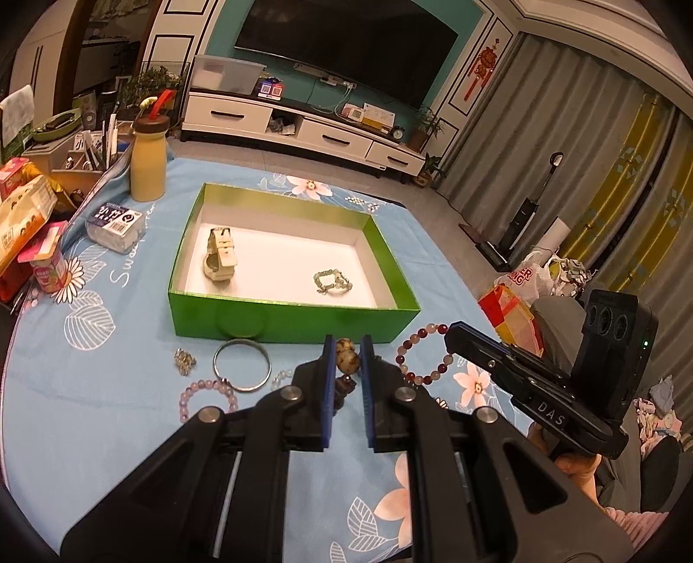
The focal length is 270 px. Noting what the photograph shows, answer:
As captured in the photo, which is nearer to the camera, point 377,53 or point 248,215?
point 248,215

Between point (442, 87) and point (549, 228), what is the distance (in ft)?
5.334

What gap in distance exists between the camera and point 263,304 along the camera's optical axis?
9.11 inches

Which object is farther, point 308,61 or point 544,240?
point 544,240

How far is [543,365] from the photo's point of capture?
0.165 metres

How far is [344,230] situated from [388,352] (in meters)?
0.219

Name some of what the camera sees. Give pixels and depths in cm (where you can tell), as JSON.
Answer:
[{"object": "silver bangle", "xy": [242, 365]}, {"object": "small metal charm", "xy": [184, 361], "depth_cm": 21.1}, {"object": "pink bead bracelet", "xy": [206, 395]}, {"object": "pale watch", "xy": [220, 260], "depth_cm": 26.7}, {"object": "green box", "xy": [286, 322], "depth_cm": 26.0}, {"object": "small white pack", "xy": [114, 222]}]

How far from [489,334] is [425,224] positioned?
5.285 ft

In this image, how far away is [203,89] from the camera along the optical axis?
122.2 centimetres

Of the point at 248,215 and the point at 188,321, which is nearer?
the point at 188,321

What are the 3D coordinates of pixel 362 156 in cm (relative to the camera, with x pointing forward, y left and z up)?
(204.1, -13.5, 97.2)

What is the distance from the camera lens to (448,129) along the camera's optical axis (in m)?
2.360

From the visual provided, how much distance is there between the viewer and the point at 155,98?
10.17 inches

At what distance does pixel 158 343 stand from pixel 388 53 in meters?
2.379

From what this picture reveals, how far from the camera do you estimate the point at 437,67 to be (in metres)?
1.753

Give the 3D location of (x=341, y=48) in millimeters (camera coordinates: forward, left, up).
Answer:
(1486, 34, 1723)

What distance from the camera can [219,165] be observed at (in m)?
0.499

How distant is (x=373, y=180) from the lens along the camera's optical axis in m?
2.218
